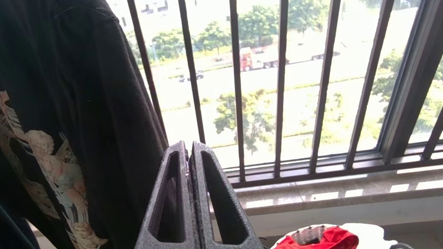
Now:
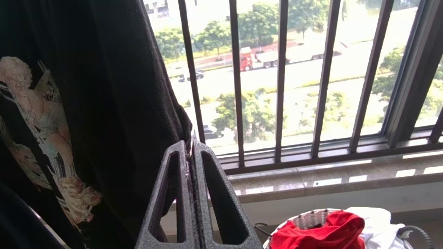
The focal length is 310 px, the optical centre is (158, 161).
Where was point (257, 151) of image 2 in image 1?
[257, 165]
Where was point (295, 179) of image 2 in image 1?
[294, 193]
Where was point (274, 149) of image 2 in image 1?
[274, 164]
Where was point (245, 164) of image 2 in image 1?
[246, 178]
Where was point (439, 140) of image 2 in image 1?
[432, 157]
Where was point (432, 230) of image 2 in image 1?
[426, 242]
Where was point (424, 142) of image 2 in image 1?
[417, 159]
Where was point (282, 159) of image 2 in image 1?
[281, 174]
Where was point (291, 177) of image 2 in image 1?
[290, 191]
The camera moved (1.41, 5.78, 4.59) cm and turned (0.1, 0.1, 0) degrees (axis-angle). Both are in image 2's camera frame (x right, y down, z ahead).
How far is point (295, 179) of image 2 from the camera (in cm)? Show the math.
Same point in image 1: (294, 193)
Lens distortion: small
With the camera's turn undone = (294, 193) rotated by (-0.1, -0.1, 0) degrees = (293, 194)
Disparity in y = 194 - 179 = 15 px
Pixels from centre = 194 - 161 = 33 px
Depth = (focal length * move down - pixels from centre * move ahead) / disparity = (310 * 5.78 - 33 * 4.59) / 15 = (1791.8 - 151.47) / 15 = 1640.33 / 15 = 109.4 cm
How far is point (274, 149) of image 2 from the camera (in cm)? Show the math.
Same point in image 1: (274, 164)
Lens distortion: small
With the camera's turn undone = (274, 164) rotated by (-0.1, -0.1, 0) degrees = (273, 165)
Disparity in y = 165 - 149 = 16 px
Pixels from centre = 165 - 161 = 4 px
Depth = (focal length * move down - pixels from centre * move ahead) / disparity = (310 * 5.78 - 4 * 4.59) / 16 = (1791.8 - 18.36) / 16 = 1773.44 / 16 = 110.8 cm
